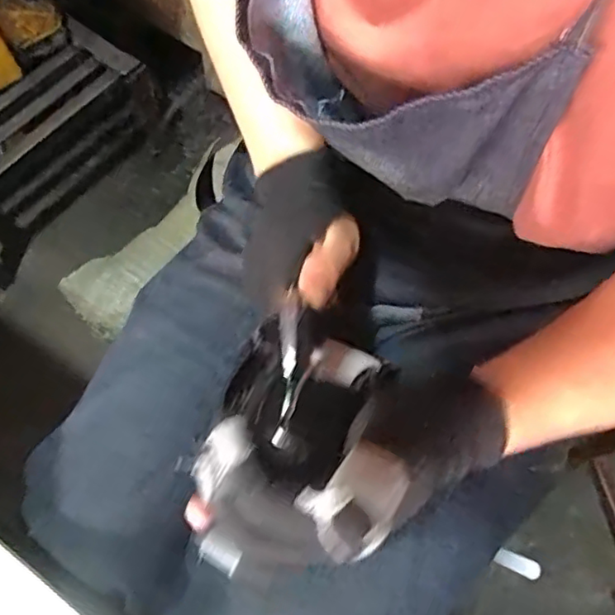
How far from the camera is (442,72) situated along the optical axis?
29.2 centimetres

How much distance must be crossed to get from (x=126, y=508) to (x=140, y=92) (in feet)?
3.698

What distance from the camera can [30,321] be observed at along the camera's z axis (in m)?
1.218

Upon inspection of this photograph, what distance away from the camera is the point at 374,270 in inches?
18.27

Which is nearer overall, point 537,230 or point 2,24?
point 537,230

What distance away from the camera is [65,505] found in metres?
0.369

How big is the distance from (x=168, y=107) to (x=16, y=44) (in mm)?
346

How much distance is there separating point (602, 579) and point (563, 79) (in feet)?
3.540

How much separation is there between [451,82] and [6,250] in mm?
1123

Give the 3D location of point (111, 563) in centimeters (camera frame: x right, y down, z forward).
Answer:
(-12.6, 16.3, 36.9)

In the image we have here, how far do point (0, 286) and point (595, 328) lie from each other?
3.795 ft

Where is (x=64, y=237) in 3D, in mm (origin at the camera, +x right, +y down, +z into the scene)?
(-535, -151, 1266)

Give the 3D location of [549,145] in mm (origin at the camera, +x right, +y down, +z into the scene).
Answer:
(113, -77, 300)

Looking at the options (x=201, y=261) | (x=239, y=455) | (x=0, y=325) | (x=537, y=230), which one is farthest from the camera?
(x=0, y=325)

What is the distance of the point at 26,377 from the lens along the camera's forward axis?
1.206 metres

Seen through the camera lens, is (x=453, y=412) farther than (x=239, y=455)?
Yes

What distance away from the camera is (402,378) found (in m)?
0.470

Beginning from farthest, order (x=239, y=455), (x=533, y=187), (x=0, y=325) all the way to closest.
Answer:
(x=0, y=325) > (x=533, y=187) > (x=239, y=455)

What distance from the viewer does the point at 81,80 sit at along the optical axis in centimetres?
110.7

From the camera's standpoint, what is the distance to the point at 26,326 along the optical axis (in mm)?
1214

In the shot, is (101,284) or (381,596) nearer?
(381,596)

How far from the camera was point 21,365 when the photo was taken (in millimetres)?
1208

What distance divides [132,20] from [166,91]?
157mm
